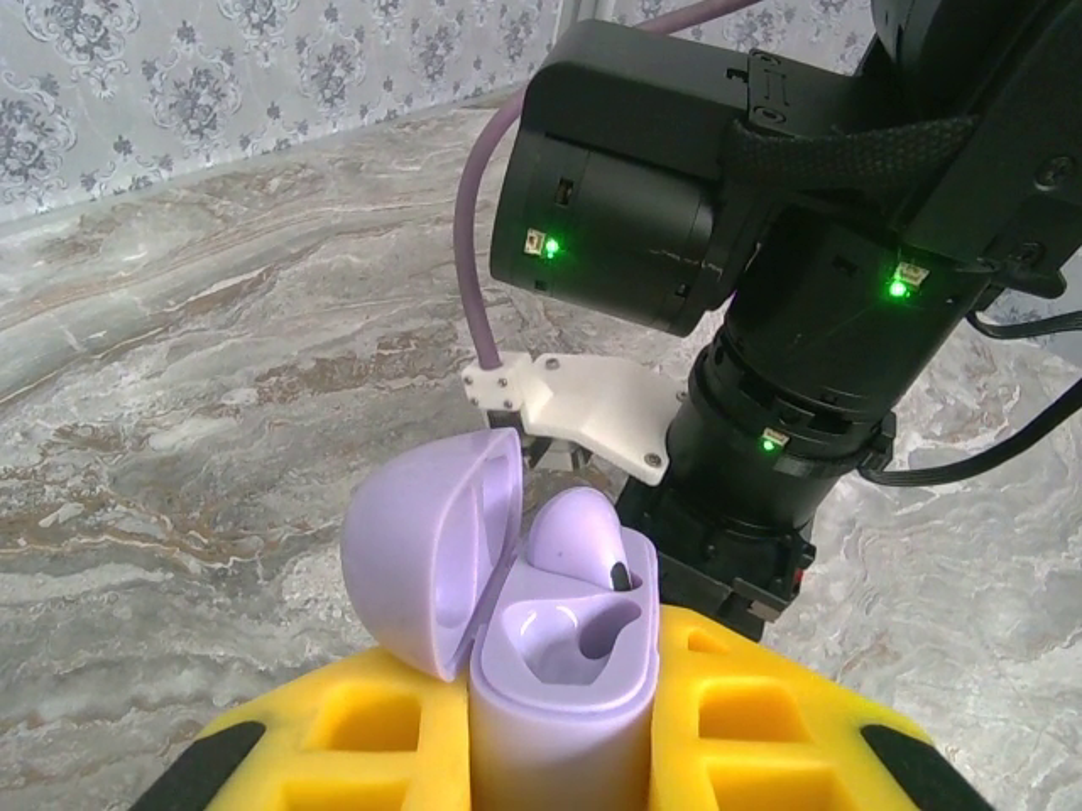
Which of the two, the lid or the lilac earbud, is wider in reality?
lid
Along the camera's axes, how far is it from the lilac case at column 442, row 582 to the lilac earbud at column 577, row 541 in each of left/right, up/down and forward/back? In m, please.
0.015 to the right / 0.001 up / 0.014 forward
